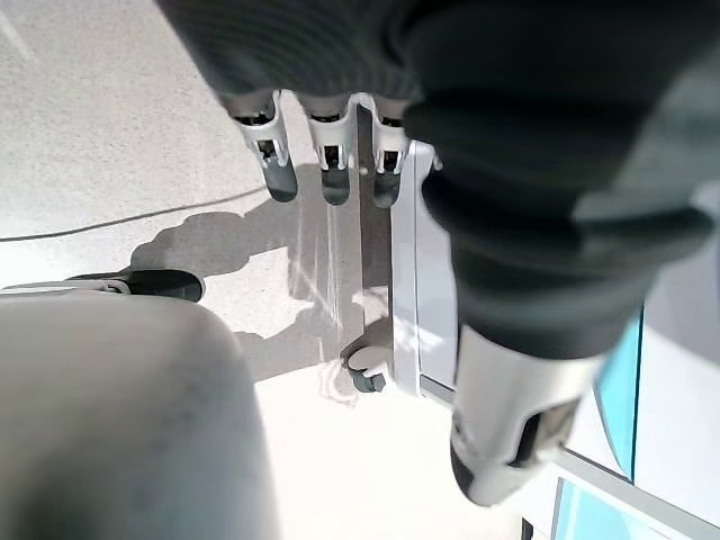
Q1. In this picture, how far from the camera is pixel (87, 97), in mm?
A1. 559 mm

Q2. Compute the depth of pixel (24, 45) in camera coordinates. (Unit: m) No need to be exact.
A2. 0.52 m

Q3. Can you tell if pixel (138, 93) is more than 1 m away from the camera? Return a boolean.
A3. false

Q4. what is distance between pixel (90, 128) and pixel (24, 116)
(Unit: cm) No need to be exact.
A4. 8 cm

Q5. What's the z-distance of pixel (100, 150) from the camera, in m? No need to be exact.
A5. 0.57 m

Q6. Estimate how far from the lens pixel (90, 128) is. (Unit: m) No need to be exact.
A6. 0.57 m

